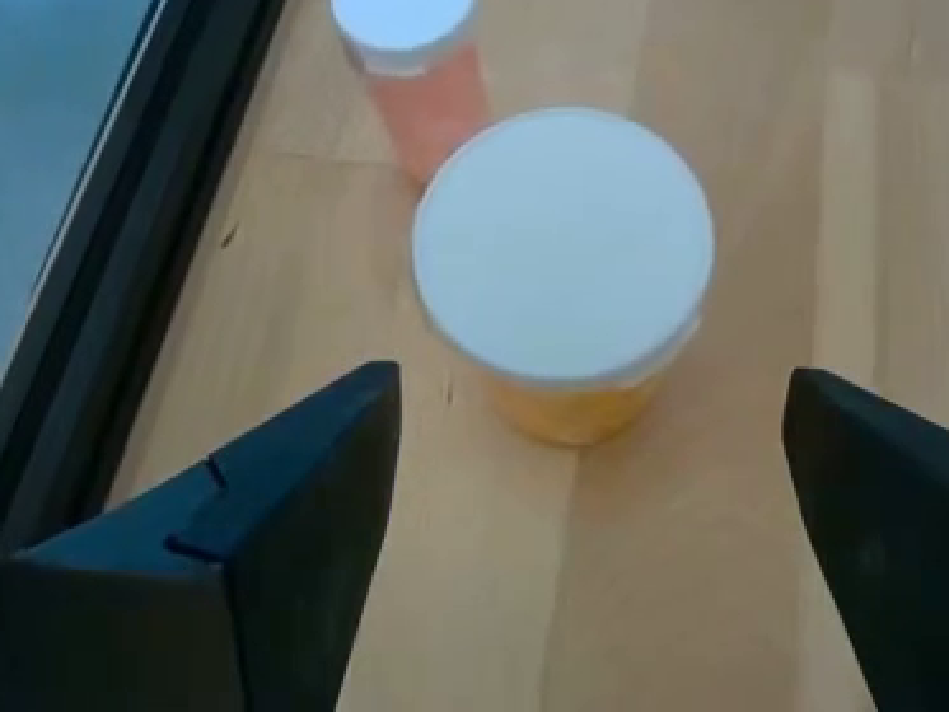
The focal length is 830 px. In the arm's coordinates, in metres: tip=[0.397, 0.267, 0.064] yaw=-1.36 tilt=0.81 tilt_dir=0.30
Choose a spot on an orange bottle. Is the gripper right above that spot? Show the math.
Orange bottle: pixel (563, 293)
Going straight down, the gripper lands at: (601, 498)
Offset right in the image ≈ -0.003 m
Offset up in the image ≈ 0.017 m
Image right, in the arm's axes = (cos(yaw), sin(yaw)) = (cos(-1.36), sin(-1.36)) = (0.209, -0.978)
Image up, in the arm's axes = (-sin(yaw), cos(yaw)) = (0.978, 0.209)
Move = offset right × image right + offset up × image up = -0.003 × (0.209, -0.978) + 0.017 × (0.978, 0.209) = (0.016, 0.006) m
Goal = tip + move = (0.397, 0.267) + (0.016, 0.006) = (0.413, 0.273) m
Distance to move = √(0.016² + 0.006²) = 0.017 m
Lined up (within 0.02 m)? 0.017 < 0.02, so yes
